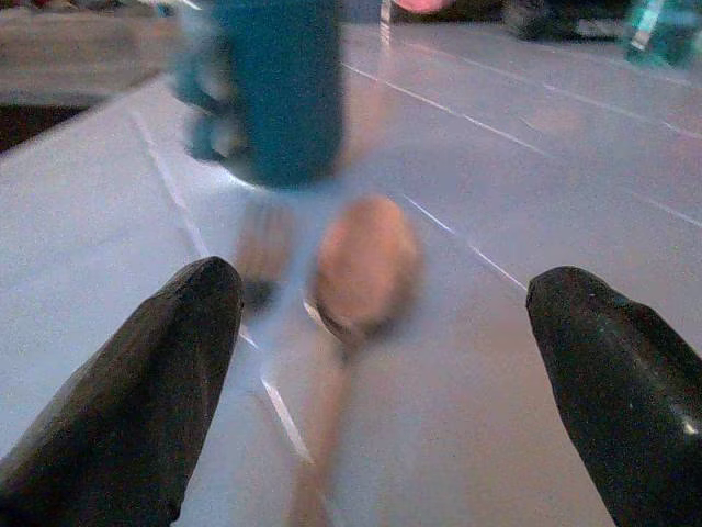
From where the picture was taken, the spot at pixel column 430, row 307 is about 16.1 centimeters away.
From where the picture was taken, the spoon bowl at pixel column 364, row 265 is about 17.6 centimeters away.
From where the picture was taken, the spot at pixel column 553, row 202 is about 22.5 centimeters away.
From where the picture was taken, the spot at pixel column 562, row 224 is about 20.8 centimeters away.
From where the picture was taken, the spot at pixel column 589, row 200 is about 22.7 centimeters away.
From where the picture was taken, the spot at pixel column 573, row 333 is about 8.1 centimeters away.
